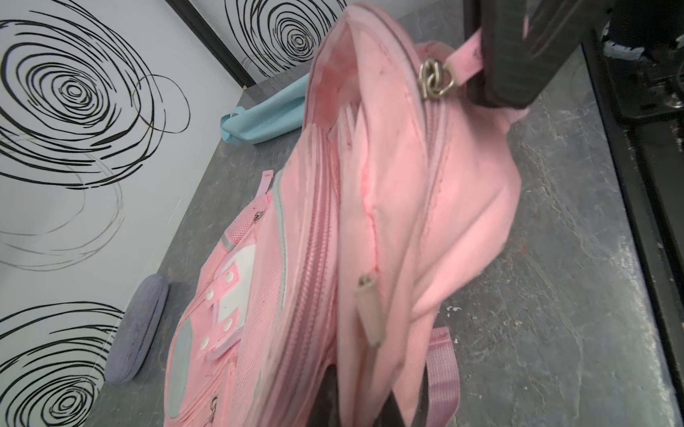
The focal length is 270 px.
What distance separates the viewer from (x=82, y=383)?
1.608 feet

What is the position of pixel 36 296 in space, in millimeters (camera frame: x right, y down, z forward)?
(-494, 127, 461)

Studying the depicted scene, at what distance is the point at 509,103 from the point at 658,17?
282 millimetres

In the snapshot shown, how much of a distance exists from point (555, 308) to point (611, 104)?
201 mm

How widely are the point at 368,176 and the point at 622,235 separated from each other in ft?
0.829

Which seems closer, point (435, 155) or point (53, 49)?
point (435, 155)

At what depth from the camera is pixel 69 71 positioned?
0.517 metres

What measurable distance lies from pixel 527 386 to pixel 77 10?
85.0cm

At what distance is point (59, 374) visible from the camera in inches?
18.54

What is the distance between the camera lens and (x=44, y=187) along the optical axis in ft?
1.572

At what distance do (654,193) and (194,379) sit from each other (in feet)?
1.507

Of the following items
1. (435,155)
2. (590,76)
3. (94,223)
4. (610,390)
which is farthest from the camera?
(94,223)

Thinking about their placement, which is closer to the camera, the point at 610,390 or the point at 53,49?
the point at 610,390

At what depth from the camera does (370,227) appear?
0.083 meters

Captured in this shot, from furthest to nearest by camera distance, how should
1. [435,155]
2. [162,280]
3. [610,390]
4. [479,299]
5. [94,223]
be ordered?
[94,223] → [162,280] → [479,299] → [610,390] → [435,155]

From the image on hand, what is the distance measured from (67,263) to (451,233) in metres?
0.656

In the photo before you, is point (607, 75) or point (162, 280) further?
point (162, 280)

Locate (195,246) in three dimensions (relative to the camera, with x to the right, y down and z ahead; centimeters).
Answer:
(-27.8, 6.1, 52.9)

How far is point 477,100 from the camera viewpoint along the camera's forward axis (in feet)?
0.329

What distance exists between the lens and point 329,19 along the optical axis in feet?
2.064

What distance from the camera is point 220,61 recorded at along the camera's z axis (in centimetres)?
76.3

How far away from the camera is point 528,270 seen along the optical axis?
230 millimetres

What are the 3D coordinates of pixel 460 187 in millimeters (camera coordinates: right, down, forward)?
(44, -9, 98)
